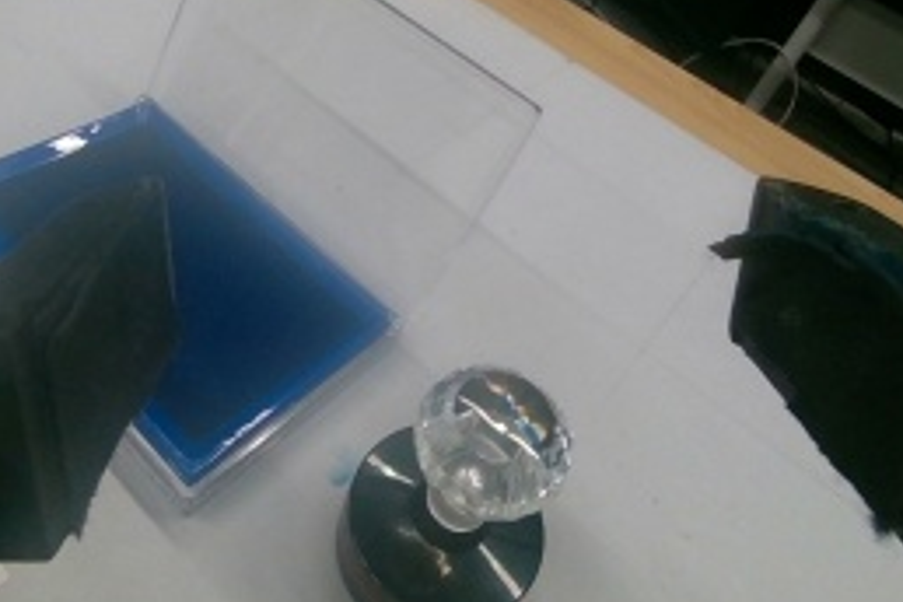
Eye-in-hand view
the crystal knob at pixel (495, 432) width (real): 3 cm
farther from lens, the stamp at pixel (442, 530) or the crystal knob at pixel (495, 432): the stamp
